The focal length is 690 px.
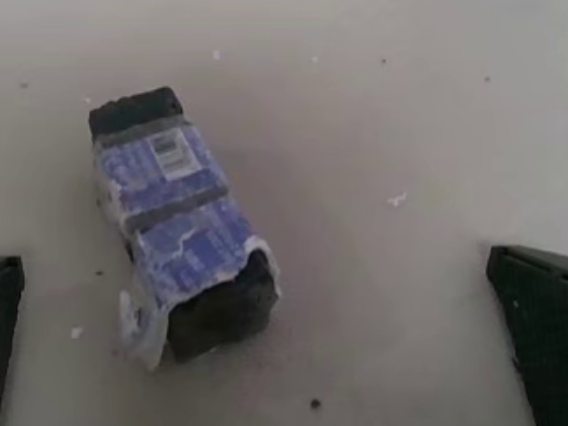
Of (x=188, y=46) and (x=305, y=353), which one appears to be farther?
(x=188, y=46)

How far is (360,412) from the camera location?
0.10 metres

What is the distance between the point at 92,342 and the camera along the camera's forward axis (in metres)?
0.10

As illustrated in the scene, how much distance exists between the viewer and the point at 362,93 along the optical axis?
0.13 meters

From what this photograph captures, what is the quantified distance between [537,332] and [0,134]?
0.296ft

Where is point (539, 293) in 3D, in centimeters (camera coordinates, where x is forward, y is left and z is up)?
(9.0, -3.1, -1.0)

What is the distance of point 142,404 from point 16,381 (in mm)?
18

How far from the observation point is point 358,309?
0.10 metres

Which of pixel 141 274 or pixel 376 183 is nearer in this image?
pixel 141 274

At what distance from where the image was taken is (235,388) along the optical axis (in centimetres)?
9.5

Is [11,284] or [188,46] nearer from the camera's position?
[11,284]

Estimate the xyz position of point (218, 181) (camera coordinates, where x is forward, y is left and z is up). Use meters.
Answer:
(0.094, 0.009, 0.004)

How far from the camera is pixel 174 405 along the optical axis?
9.3cm

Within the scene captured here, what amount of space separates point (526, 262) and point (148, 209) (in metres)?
0.05

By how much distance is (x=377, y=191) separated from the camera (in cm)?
11.6

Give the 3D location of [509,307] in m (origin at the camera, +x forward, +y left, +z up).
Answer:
(0.100, -0.031, -0.013)

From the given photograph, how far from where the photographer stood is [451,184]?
0.12 meters

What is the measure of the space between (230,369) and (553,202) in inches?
2.35

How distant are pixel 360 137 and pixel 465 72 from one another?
27 mm

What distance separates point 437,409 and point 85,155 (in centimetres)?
6.8

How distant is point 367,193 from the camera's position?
115 millimetres
